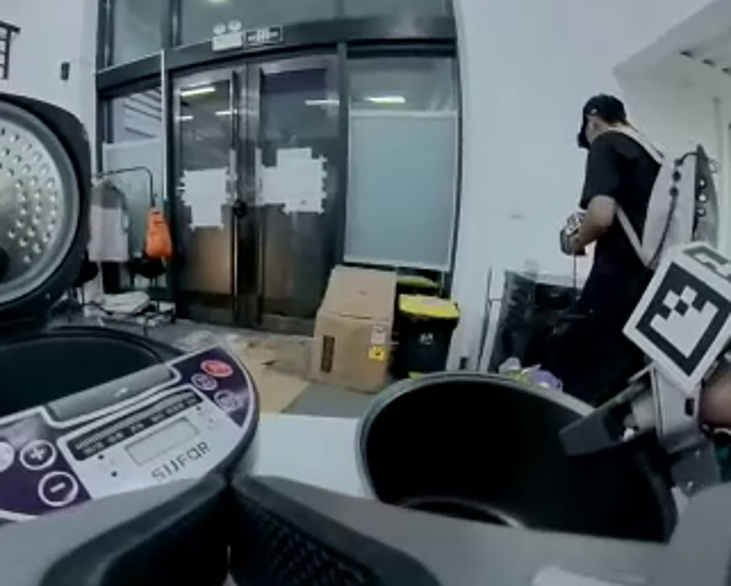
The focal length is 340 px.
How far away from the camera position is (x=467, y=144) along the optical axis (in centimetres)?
267.2

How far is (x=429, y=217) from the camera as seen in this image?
299.5cm

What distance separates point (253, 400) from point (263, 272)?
301.6 cm

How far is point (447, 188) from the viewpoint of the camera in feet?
9.650

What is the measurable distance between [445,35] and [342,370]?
2.717m

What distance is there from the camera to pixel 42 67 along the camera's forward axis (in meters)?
2.337

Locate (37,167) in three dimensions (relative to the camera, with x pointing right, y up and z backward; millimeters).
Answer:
(-363, 162, -266)

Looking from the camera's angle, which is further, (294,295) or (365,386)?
(294,295)

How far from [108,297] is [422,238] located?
3.154 m

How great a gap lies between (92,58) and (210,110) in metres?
1.689

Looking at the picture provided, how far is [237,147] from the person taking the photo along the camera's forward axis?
2.850 meters

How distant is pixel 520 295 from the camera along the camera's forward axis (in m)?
2.149

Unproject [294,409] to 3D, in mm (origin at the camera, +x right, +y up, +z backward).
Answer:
(-377, -672, -1912)

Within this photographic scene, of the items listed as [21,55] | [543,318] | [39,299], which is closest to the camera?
[39,299]

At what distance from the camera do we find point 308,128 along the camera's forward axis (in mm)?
2828

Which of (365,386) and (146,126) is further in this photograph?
(146,126)

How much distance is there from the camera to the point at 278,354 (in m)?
2.653

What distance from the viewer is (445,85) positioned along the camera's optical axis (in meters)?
2.780

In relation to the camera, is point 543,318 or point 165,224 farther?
point 165,224

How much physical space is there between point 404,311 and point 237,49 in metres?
2.627

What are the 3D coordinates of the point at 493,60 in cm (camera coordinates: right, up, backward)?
(105.2, 167.3, -245.1)

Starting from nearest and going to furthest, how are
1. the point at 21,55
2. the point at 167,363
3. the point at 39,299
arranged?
the point at 167,363, the point at 39,299, the point at 21,55

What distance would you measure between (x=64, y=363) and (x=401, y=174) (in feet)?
9.619
